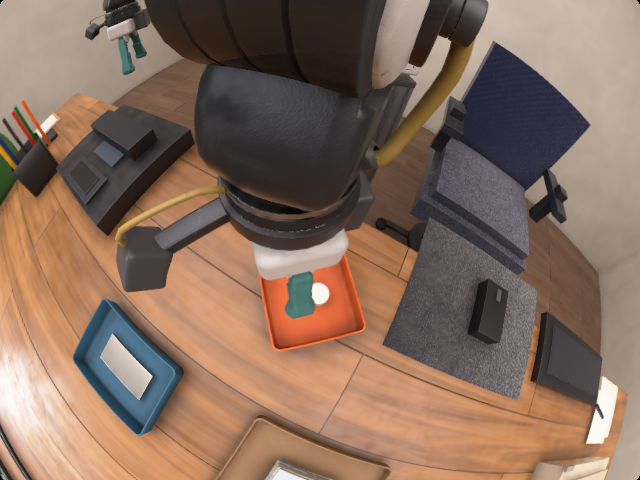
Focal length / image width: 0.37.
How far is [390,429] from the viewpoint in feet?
0.895

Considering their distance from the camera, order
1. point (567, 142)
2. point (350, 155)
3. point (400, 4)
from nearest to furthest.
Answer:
1. point (400, 4)
2. point (350, 155)
3. point (567, 142)

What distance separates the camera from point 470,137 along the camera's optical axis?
82.3 cm

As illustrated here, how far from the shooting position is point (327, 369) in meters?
0.309

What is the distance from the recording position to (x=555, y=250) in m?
1.526

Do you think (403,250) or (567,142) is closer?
(403,250)

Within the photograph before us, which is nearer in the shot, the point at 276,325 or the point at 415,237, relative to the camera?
the point at 276,325

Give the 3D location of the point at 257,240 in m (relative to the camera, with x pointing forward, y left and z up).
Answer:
(0.101, 0.027, 0.000)

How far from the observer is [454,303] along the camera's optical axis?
374 millimetres

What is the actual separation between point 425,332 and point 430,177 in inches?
24.22

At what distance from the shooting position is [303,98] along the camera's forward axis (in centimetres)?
5.4

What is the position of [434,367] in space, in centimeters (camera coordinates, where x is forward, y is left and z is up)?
(32.0, -18.6, -20.7)

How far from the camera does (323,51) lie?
32 mm

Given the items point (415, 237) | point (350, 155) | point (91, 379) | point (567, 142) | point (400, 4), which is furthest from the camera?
point (415, 237)

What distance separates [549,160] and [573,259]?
2050 mm

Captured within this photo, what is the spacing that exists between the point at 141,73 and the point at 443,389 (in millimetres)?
3552

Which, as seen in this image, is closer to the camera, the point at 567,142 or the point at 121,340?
the point at 121,340

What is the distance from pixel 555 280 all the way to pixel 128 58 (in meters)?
2.761

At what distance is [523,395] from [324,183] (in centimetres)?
59.8

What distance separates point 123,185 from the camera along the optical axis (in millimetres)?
346

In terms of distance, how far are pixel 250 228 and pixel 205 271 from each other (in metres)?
0.302

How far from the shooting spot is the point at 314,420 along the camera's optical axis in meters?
0.272

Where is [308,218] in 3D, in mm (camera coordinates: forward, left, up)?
(91, 4, 8)
